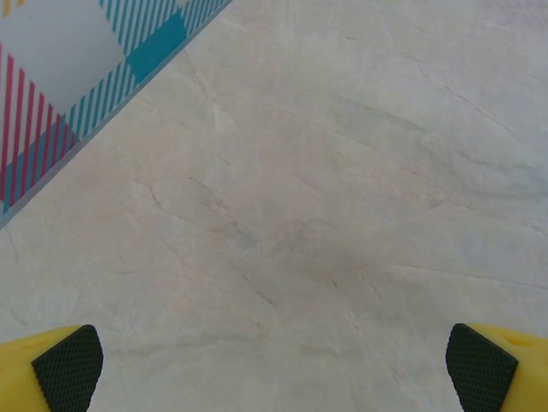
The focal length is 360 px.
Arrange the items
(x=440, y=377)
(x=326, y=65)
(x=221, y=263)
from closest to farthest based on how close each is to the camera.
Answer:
(x=440, y=377)
(x=221, y=263)
(x=326, y=65)

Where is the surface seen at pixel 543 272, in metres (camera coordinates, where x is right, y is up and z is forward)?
(0.161, -0.040, 0.212)

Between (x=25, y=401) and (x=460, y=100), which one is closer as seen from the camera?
(x=25, y=401)

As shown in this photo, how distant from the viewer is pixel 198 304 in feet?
0.71

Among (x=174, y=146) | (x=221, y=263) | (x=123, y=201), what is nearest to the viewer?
(x=221, y=263)

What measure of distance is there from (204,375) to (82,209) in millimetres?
147

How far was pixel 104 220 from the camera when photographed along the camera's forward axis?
0.25m

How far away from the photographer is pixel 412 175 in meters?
0.25

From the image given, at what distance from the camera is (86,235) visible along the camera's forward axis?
24.4 cm

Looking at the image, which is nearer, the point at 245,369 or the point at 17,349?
the point at 17,349

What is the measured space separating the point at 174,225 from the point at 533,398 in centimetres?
21.4

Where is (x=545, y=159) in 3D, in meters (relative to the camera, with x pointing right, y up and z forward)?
(0.191, 0.033, 0.249)

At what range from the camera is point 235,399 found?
7.48 inches

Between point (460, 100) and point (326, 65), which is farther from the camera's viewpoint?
point (326, 65)

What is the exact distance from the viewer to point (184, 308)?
21.6 centimetres

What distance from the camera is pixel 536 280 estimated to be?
0.688 ft

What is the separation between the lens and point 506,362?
0.07 metres

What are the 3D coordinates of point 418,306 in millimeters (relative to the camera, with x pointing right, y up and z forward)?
(85, -59, 207)

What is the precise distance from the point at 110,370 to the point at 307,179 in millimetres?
172

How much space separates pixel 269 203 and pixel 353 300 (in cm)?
8.5

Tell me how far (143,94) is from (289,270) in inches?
7.91

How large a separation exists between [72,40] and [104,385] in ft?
0.88

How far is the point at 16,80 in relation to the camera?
0.27 m
